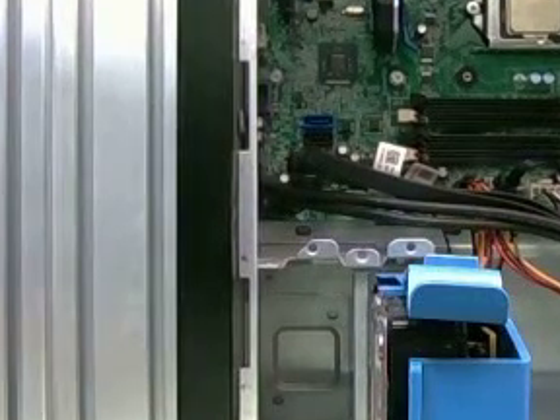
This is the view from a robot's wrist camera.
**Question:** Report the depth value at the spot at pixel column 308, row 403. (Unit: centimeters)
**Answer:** 43.0

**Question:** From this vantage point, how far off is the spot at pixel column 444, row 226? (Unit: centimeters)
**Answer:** 34.6

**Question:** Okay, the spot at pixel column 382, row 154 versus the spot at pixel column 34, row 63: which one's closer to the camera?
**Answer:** spot at pixel column 382, row 154

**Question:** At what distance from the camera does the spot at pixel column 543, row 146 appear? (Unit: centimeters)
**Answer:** 40.7

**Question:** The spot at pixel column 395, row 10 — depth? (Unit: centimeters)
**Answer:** 35.4

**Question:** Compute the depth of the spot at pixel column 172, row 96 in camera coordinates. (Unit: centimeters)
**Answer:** 44.6

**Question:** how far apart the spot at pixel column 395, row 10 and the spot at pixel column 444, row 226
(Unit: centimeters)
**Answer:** 10.2

